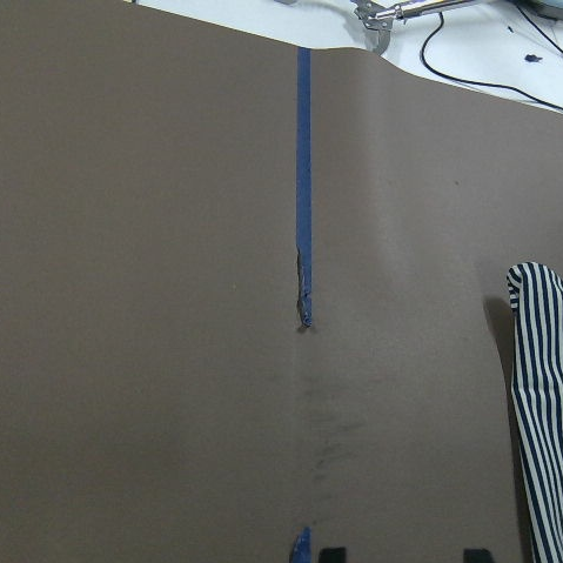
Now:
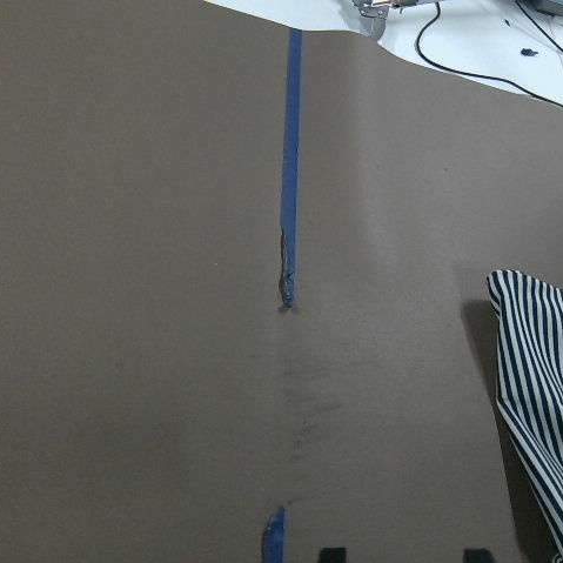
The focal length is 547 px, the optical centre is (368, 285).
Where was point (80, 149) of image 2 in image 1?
[98, 177]
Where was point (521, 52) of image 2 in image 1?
[525, 58]
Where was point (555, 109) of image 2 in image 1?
[562, 117]
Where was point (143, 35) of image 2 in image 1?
[156, 61]
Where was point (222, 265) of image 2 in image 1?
[241, 287]
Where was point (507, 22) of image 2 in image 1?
[510, 29]
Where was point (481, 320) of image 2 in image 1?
[497, 332]
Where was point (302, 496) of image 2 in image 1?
[327, 516]
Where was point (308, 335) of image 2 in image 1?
[327, 355]
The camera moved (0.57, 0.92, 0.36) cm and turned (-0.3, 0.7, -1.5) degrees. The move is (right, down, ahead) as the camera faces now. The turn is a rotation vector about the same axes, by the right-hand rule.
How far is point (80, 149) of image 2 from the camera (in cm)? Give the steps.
Match in image 1: (98, 177)
Lens distortion: small
Corrected for the turn = (98, 177) rotated by (0.3, -0.7, 1.5) degrees = (92, 166)
Parallax in y = 166 - 149 = 17 px
Pixels from centre = 166 - 285 = -119 px
Depth = (focal length * move down - pixels from centre * move ahead) / parallax = (547 * 0.92 - (-119) * 0.36) / 17 = (503.24 - (-42.84)) / 17 = 546.08 / 17 = 32.1 cm
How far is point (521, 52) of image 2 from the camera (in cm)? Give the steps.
Match in image 1: (525, 58)
Lens distortion: small
Corrected for the turn = (525, 58) rotated by (0.3, -0.7, 1.5) degrees = (524, 60)
Parallax in y = 60 - 52 = 8 px, too small to triangulate
Estimated depth ~ 75.1 cm
